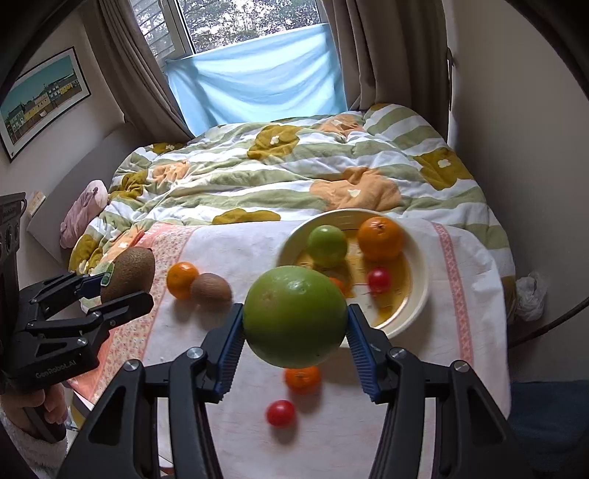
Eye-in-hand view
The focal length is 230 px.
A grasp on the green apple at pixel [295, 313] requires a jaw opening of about 4.7 cm.
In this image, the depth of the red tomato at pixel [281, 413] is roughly 18.5 cm.
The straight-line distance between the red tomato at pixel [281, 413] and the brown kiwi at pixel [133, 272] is 18.6 cm.
